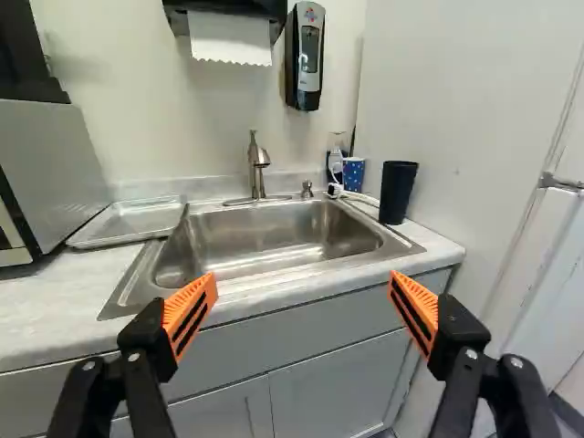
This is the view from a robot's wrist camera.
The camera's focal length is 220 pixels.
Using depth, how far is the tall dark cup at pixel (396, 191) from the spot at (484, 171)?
about 7.4in
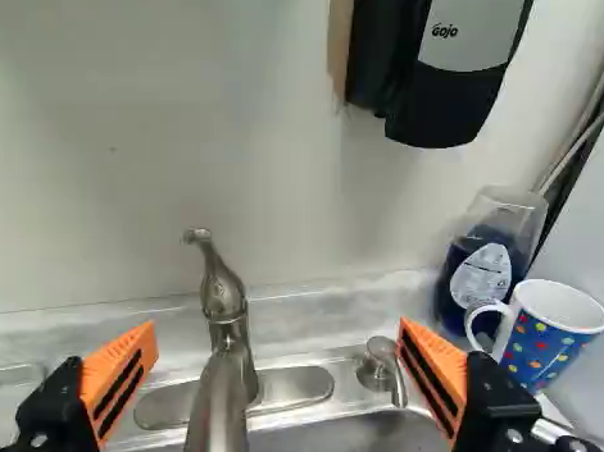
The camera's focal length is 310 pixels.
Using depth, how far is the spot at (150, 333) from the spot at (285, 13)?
about 11.6in
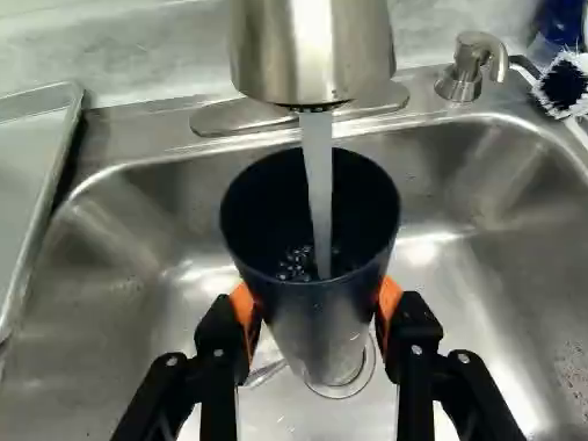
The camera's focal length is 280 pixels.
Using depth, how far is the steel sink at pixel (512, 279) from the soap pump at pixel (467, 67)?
about 10.9in
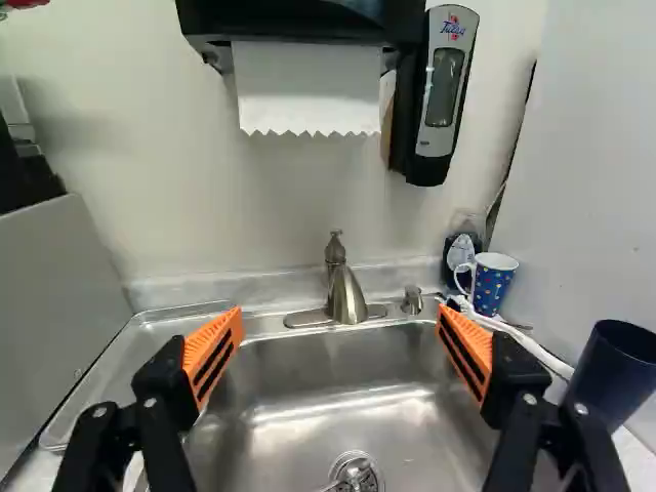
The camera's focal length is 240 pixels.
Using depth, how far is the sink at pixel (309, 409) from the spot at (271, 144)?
about 24.6in
